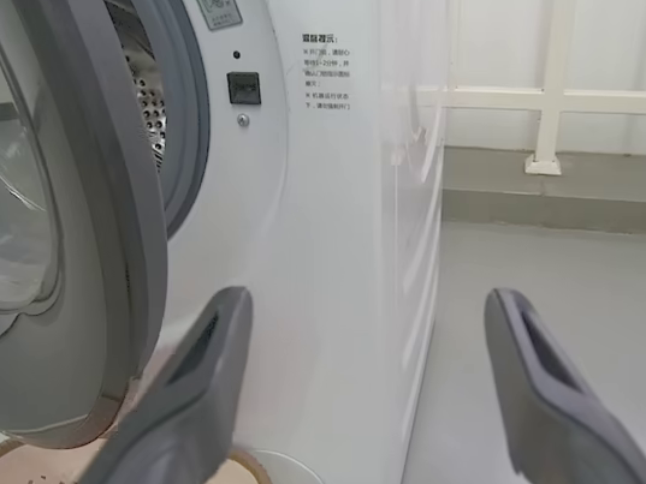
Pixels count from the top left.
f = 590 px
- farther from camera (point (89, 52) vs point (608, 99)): point (608, 99)
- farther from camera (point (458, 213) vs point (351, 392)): point (458, 213)
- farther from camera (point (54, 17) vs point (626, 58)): point (626, 58)
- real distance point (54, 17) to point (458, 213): 102.3 cm
